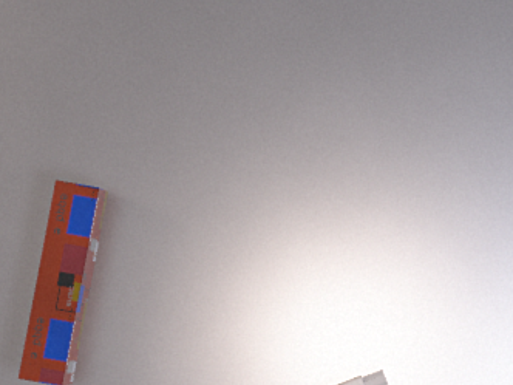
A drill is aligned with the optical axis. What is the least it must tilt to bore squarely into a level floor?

6°

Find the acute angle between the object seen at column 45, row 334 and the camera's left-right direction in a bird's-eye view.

80°

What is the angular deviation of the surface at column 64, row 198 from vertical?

90°

